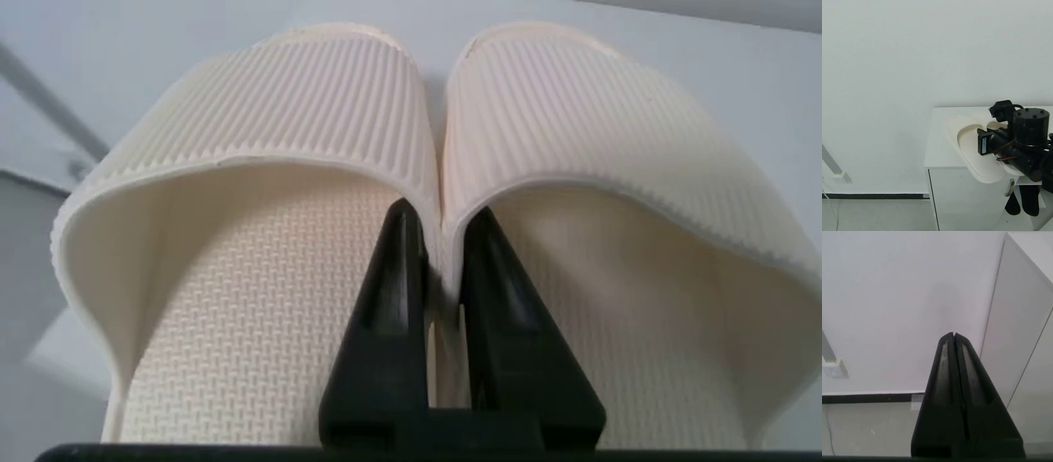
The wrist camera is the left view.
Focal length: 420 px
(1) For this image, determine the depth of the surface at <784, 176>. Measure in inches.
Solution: around 8.5in
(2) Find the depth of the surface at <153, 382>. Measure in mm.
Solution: around 146mm
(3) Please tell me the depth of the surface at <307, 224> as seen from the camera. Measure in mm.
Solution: around 196mm
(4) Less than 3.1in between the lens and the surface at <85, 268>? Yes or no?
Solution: no
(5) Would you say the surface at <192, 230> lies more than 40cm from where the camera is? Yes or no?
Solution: no
